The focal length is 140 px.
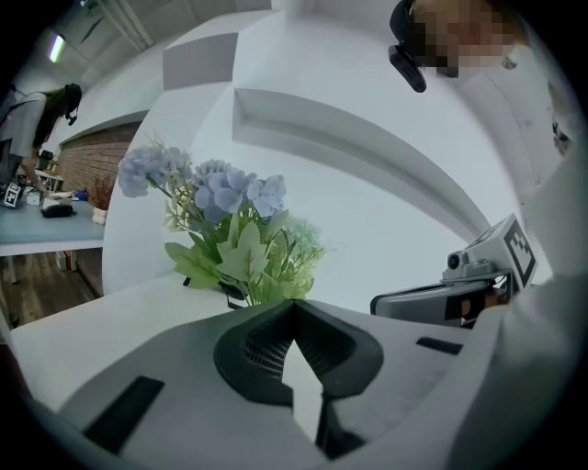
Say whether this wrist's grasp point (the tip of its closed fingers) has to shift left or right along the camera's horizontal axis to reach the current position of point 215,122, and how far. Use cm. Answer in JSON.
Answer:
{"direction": "left", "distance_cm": 27.5}

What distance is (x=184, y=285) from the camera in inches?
13.93

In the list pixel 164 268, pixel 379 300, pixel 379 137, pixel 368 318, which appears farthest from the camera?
pixel 379 137

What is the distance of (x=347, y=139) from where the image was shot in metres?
0.523

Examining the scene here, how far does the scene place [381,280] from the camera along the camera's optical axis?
0.537 metres

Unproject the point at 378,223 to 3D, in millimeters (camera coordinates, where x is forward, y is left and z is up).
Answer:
(539, -369, 38)

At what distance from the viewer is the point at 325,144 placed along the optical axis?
0.535m

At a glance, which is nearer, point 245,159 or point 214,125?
point 214,125

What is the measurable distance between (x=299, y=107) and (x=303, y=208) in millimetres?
400

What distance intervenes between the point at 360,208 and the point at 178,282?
71.9 cm

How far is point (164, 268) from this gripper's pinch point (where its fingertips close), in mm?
494

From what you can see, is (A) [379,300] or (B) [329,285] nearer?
(A) [379,300]

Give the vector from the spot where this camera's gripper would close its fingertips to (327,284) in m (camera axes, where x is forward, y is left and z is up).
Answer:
(0.418, -0.134, -0.155)

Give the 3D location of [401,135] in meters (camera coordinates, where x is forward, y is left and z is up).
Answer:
(0.381, -0.415, 0.371)

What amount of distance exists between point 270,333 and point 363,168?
2.183ft

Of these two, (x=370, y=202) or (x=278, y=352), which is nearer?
(x=278, y=352)

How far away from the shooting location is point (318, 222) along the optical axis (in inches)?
20.84

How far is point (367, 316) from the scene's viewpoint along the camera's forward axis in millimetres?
71

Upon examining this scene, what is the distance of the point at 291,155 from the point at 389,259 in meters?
0.617

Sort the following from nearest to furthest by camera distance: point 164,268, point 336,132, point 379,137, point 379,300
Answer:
point 379,300, point 164,268, point 379,137, point 336,132

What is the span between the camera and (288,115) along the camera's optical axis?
478 mm

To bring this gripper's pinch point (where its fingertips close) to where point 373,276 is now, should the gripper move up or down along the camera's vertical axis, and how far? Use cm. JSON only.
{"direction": "down", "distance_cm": 14.0}

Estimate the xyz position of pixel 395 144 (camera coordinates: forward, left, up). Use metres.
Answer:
(0.425, -0.416, 0.355)

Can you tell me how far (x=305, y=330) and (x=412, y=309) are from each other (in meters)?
0.089

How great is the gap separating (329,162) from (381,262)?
0.487 metres

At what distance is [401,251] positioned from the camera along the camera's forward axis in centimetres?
54.2

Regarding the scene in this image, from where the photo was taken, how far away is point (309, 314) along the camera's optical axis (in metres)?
0.086
